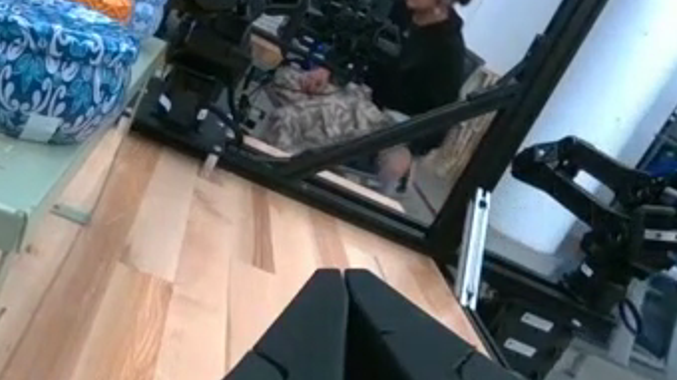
depth of the spot at column 437, row 237 Answer: 80.5 cm
Identify the one closer to the camera: the spot at column 94, row 301 or the spot at column 8, row 102. Answer: The spot at column 8, row 102
Which sits in front relative to the camera, the spot at column 369, row 265 or the spot at column 128, row 50? Answer: The spot at column 128, row 50
Let me know the depth of the spot at column 291, row 168. Answer: 75.8 cm
What depth would a depth sensor at the camera report for the spot at column 650, row 120? Answer: 374.4 cm
Work out how far the spot at column 437, row 237 is from the spot at column 291, row 168. Answer: 20.0 cm
